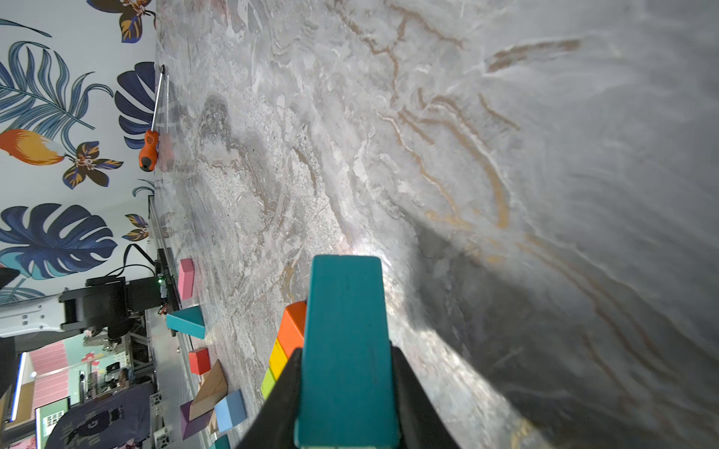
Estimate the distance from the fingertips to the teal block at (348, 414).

0.028 metres.

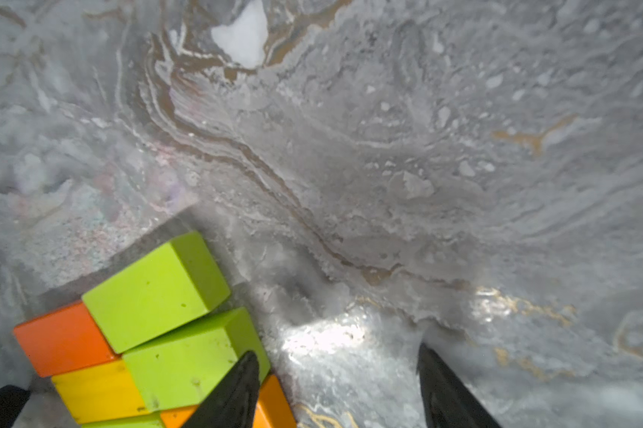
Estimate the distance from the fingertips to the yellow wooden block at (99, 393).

0.125 metres.

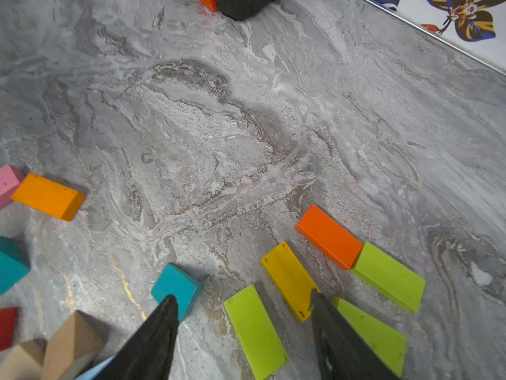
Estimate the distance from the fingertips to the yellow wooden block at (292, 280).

0.111 metres.

